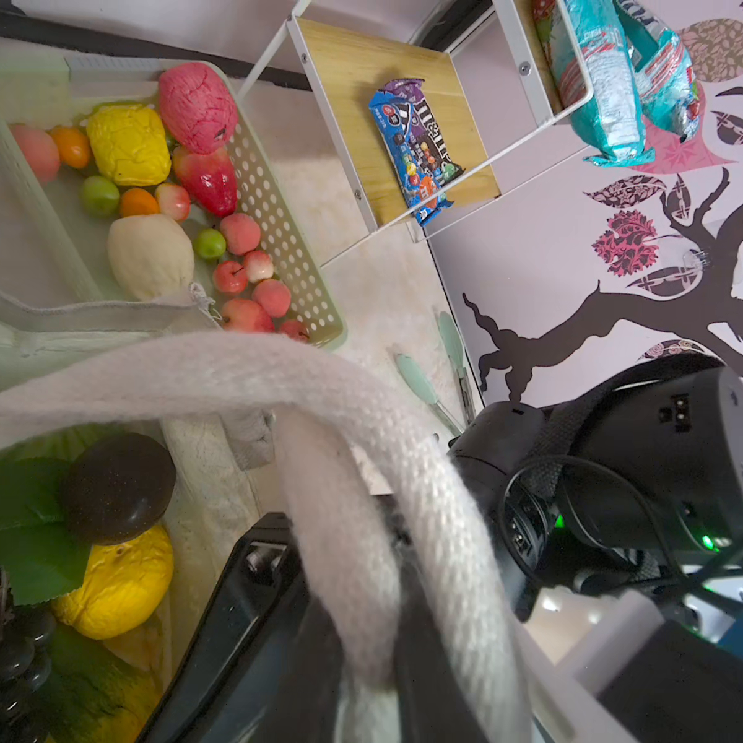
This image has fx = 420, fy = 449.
1. Check whether the yellow fruit at pixel (127,135) measures more than 3.2 centimetres from side to side.
yep
